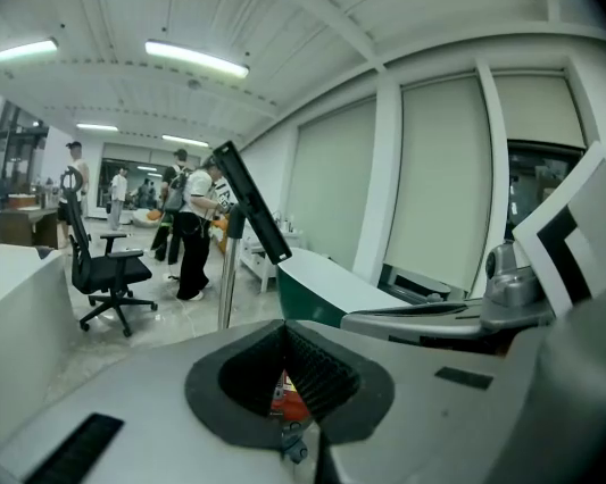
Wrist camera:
From the camera, how far is the spot at pixel (318, 180)? Give it in m.
2.32m.
From the camera, how far is the nozzle at (251, 203)? Give it in m.
0.33m.
From the camera, how far is the spot at pixel (317, 251)? Give it in m.
2.29m.
From the camera, how far is the spot at pixel (283, 275)? Give it in m.
1.26m.
From the camera, how far is the spot at pixel (437, 285)? Give it in m.
1.57m.
From the camera, how far is the spot at pixel (271, 161)? Give it in m.
3.06m.
Is the camera closer to the spot at pixel (313, 238) than to the spot at pixel (393, 90)? Reply YES or NO.
NO.
Tell me how far it is between the spot at pixel (313, 238) and the nozzle at (251, 203). Give it in m.
2.05m.
